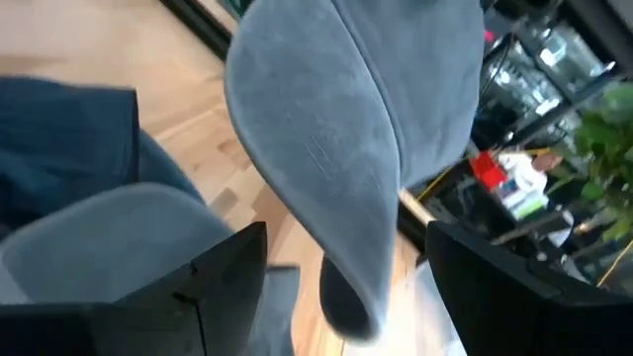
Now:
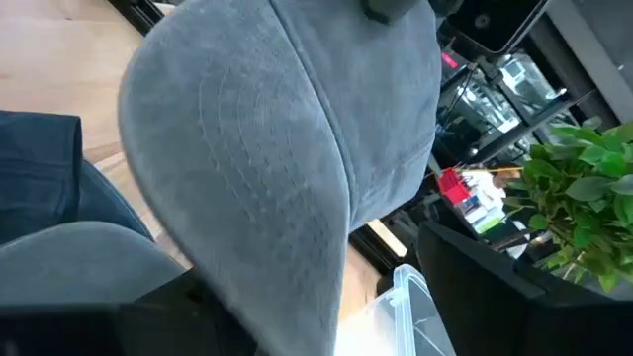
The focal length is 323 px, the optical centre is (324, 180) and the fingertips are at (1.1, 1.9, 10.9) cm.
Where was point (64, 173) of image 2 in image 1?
[125, 140]
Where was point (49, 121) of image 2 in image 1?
[111, 94]
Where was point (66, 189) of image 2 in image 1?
[128, 154]
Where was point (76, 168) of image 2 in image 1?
[135, 136]
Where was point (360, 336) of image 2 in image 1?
[401, 310]
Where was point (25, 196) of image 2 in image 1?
[92, 160]
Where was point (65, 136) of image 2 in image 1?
[125, 108]
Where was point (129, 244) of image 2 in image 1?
[186, 208]
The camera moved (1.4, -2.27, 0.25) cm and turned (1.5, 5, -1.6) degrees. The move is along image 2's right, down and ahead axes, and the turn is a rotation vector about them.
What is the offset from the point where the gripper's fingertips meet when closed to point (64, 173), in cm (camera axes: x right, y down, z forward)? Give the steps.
Match in image 1: (125, 140)
Lens distortion: small
With the camera's turn undone = (125, 140) rotated by (-1.5, -5, 1.6) degrees = (86, 140)
Disparity in y = 140 - 173 = -33 px
Pixels from centre = 140 - 180 = -40 px
Depth = (focal length * move down - pixels from centre * move ahead) / disparity = (323 * (-2.27) - (-40) * 0.25) / (-33) = (-733.21 - (-10)) / (-33) = -723.21 / (-33) = 21.9 cm
Right of the camera: about -17.9 cm
Down from the camera: about -0.5 cm
From the fingertips = (right, down, depth) - fingertips = (-17.9, -0.5, 21.9) - (1.1, 1.9, 10.9) = (-19.0, -2.4, 11.0) cm
Between the fingers? no
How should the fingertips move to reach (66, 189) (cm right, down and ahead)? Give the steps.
Match in image 1: (128, 154)
Lens distortion: small
With the camera's turn undone = (128, 154) rotated by (-1.5, -5, 1.6) degrees = (88, 155)
Disparity in y = 155 - 189 = -34 px
Pixels from centre = 155 - 180 = -25 px
Depth = (focal length * move down - pixels from centre * move ahead) / disparity = (323 * (-2.27) - (-25) * 0.25) / (-34) = (-733.21 - (-6.25)) / (-34) = -726.96 / (-34) = 21.4 cm
Right of the camera: about -17.3 cm
Down from the camera: about 0.6 cm
From the fingertips = (right, down, depth) - fingertips = (-17.3, 0.6, 21.4) - (1.1, 1.9, 10.9) = (-18.4, -1.3, 10.5) cm
Between the fingers? no
